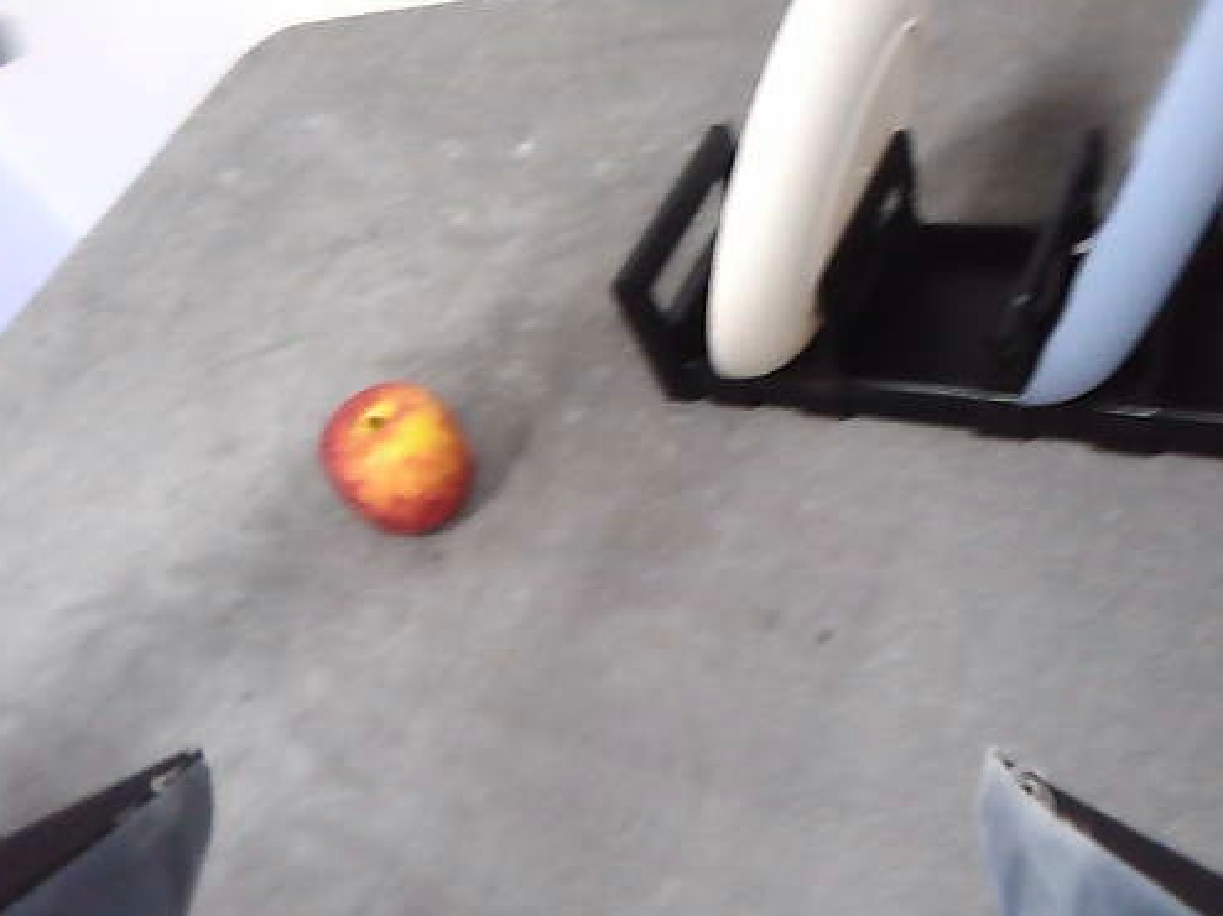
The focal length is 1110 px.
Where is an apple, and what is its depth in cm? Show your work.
Position in the image: (399, 459)
Opposite edges: (356, 395), (444, 527)
Size in pixels = sqrt((444 - 356)^2 + (527 - 395)^2) = 159 px
Physical size ≈ 8.0 cm
Depth = focal length * physical size / size in pixels = 1110 * 8.0 / 159 = 55.8 cm
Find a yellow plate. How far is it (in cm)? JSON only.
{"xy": [813, 177], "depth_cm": 40.9}
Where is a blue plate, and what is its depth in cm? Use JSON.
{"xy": [1159, 184], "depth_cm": 32.6}
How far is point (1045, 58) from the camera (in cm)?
61.3
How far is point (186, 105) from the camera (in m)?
1.142
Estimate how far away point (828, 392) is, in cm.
51.5
